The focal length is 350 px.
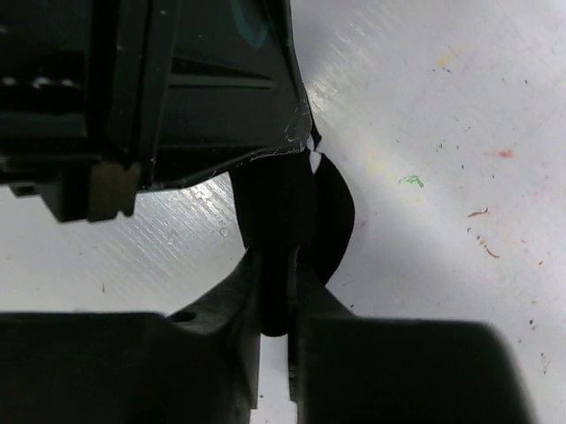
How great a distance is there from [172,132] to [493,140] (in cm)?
13.3

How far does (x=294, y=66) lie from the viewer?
10.2 centimetres

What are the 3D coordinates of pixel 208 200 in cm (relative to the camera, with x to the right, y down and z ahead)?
(-3.7, -0.5, 15.9)

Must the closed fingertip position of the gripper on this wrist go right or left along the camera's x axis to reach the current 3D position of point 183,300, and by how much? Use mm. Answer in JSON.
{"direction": "left", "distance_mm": 46}

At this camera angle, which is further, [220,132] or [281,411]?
[281,411]

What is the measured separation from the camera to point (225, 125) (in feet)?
0.292

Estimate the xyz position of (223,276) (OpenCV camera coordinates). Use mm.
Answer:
(-31, 31, 163)

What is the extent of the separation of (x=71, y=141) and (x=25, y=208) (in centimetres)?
16.0

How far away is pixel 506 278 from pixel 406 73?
100mm

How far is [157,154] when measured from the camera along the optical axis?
0.072m

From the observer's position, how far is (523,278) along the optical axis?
0.498 ft

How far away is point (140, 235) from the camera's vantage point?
0.164m

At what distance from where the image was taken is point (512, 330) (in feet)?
0.508

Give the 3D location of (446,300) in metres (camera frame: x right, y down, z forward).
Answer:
(0.070, 0.041, 0.156)

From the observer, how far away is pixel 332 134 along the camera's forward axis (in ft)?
0.497

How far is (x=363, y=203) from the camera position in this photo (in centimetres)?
15.4

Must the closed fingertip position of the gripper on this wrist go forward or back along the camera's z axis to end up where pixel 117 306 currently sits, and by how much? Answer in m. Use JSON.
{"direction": "forward", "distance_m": 0.019}

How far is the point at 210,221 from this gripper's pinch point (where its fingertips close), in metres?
0.036

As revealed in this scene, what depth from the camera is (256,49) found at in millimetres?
88

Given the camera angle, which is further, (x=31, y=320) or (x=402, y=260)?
(x=402, y=260)

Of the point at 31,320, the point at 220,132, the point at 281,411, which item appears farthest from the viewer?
the point at 281,411

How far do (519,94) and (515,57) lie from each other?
0.015 meters

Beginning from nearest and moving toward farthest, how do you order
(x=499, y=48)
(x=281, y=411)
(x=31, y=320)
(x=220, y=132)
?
1. (x=31, y=320)
2. (x=220, y=132)
3. (x=499, y=48)
4. (x=281, y=411)

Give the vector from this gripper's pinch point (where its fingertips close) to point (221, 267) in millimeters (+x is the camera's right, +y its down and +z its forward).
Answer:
(-27, 8, 13)

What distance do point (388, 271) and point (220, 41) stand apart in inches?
4.67

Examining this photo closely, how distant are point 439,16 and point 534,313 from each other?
135 mm

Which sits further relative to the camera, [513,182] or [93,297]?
[93,297]
